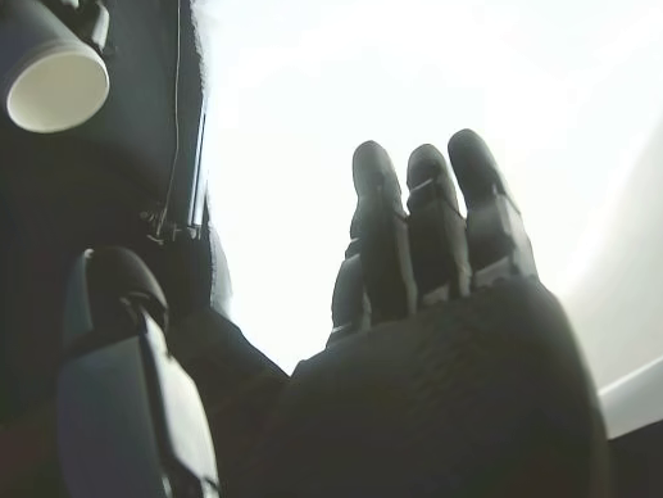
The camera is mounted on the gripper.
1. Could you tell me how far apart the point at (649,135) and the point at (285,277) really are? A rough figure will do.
43cm
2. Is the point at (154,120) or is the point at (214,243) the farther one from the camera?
The point at (214,243)
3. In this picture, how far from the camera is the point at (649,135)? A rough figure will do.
21cm
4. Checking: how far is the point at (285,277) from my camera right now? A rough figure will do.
56cm
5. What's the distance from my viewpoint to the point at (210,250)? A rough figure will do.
67cm
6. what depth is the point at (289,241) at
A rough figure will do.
51cm
